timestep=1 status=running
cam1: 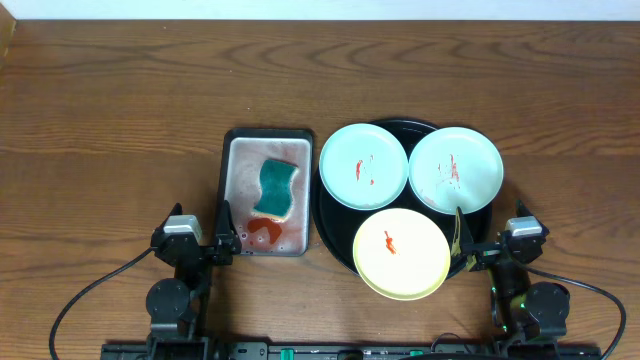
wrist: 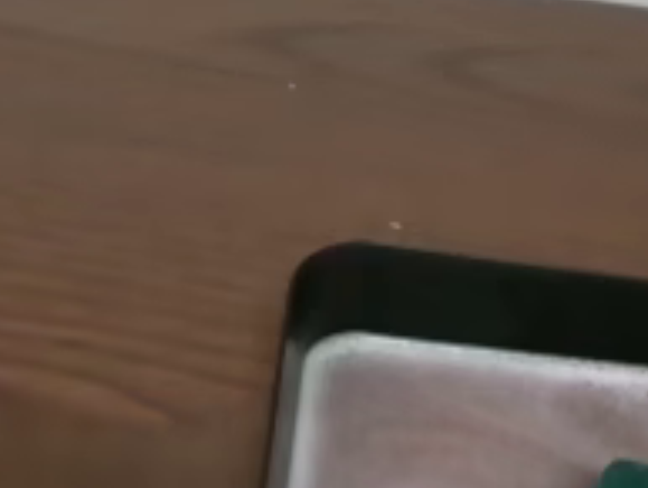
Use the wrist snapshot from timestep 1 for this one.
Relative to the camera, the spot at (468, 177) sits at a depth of 444 mm.
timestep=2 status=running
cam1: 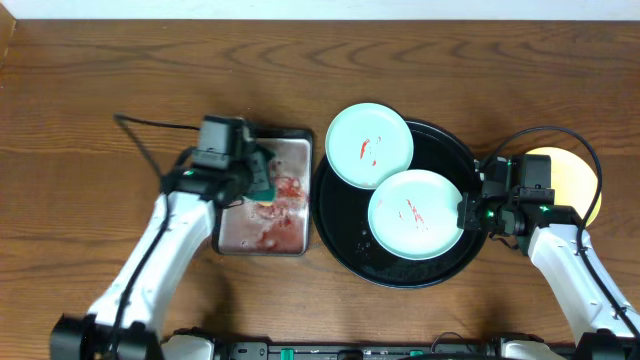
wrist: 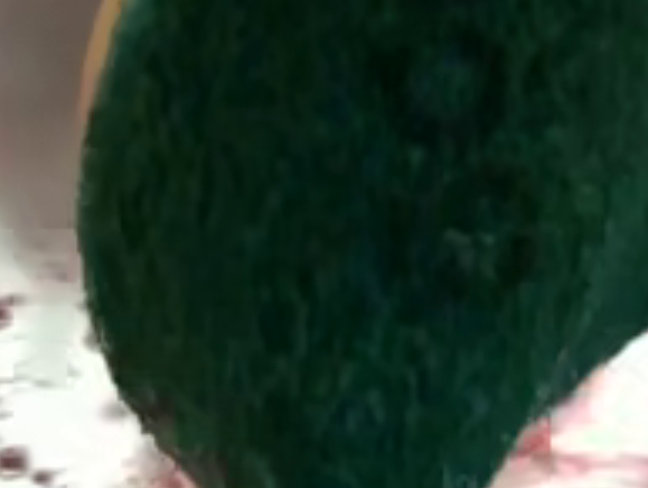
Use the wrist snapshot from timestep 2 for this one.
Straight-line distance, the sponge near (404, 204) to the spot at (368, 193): 3 mm.
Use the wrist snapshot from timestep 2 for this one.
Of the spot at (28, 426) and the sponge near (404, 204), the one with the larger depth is the spot at (28, 426).
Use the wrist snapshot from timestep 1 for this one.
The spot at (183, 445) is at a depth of 315 mm.
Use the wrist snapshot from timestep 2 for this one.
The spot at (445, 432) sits 77 mm from the camera.
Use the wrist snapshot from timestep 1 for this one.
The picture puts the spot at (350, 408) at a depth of 318 mm.
